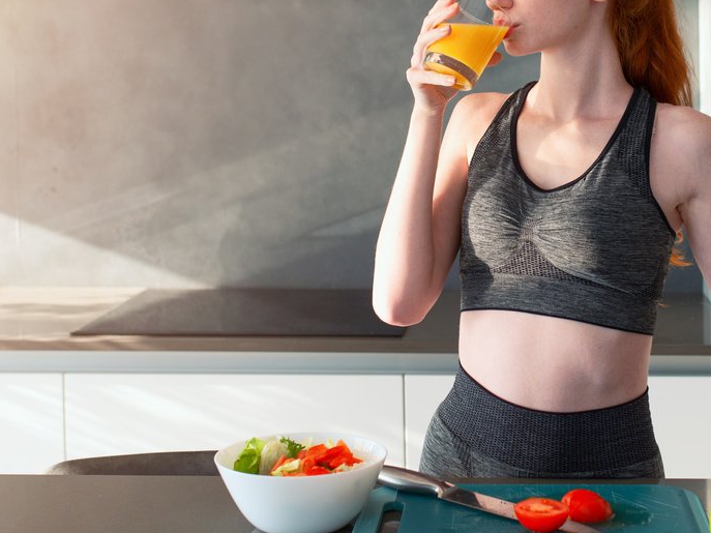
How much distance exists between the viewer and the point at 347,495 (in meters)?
1.00

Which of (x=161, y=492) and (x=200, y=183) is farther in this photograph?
(x=200, y=183)

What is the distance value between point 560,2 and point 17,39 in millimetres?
1900

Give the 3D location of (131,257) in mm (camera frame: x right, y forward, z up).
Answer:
(-571, 2886, 28)

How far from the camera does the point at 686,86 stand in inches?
58.0

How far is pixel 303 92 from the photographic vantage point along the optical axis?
9.12ft

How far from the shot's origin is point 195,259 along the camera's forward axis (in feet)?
9.40

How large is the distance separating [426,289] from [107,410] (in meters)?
1.04

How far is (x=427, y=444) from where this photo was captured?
4.86 ft

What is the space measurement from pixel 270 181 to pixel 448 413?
1.48m

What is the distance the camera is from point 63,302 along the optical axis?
8.95 ft

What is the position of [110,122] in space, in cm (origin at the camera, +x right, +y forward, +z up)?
(-62, 285, 37)

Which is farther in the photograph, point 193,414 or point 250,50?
point 250,50

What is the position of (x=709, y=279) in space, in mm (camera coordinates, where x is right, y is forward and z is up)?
(444, 1311, -19)

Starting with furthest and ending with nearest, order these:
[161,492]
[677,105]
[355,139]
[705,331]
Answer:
[355,139] → [705,331] → [677,105] → [161,492]

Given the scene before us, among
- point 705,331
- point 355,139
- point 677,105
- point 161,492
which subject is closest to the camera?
point 161,492

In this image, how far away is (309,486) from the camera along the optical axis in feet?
3.23

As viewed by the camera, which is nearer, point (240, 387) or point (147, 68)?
point (240, 387)

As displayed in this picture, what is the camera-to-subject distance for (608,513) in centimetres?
101

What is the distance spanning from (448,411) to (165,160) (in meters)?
1.60

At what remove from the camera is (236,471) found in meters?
1.01

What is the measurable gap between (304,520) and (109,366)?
1.33 meters

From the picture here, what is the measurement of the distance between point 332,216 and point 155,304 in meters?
0.49
